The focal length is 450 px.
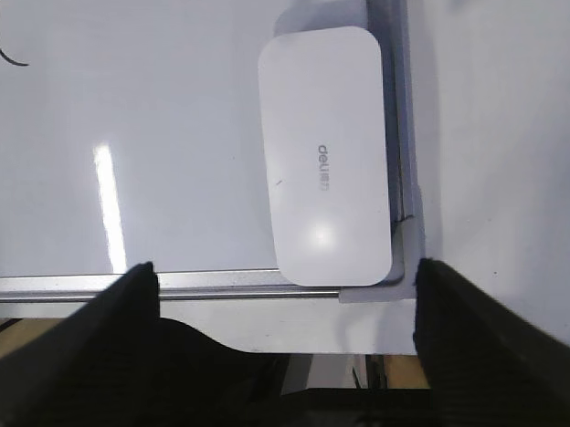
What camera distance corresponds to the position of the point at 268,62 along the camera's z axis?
0.227 metres

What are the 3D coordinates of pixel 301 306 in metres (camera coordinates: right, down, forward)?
(0.011, 0.059, 0.289)

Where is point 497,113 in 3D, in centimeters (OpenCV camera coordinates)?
(11.6, -5.5, 24.3)

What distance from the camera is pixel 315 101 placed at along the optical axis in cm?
22.5

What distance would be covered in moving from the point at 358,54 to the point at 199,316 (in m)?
0.193

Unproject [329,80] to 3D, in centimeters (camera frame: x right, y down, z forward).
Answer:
(2.2, -6.6, 22.1)

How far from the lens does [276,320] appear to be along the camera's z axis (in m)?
0.294

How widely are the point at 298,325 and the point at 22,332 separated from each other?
0.607 feet

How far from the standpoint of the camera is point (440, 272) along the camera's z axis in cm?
10.6

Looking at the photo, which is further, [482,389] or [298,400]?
[298,400]

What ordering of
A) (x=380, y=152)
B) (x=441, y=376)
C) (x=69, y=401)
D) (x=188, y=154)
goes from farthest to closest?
1. (x=188, y=154)
2. (x=380, y=152)
3. (x=441, y=376)
4. (x=69, y=401)

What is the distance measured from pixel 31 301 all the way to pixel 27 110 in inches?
4.92

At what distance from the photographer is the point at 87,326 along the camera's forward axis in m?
0.085

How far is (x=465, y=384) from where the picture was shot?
88mm

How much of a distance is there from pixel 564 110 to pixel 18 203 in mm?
340

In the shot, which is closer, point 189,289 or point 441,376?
point 441,376

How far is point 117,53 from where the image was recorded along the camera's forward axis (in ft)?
0.895

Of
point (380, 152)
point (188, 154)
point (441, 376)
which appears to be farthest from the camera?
point (188, 154)

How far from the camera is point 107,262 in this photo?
0.303 meters

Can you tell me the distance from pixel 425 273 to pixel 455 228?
166 millimetres

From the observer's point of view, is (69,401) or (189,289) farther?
(189,289)

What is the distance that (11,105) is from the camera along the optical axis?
0.966ft

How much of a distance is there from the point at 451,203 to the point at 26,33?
0.282 metres
